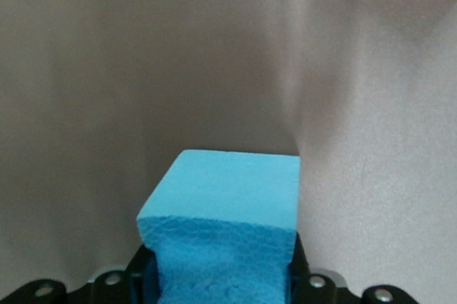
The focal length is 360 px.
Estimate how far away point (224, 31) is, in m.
0.165
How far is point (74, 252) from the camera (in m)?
0.220
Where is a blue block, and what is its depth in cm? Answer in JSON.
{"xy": [216, 221], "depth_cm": 12.4}
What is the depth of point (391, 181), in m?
0.174
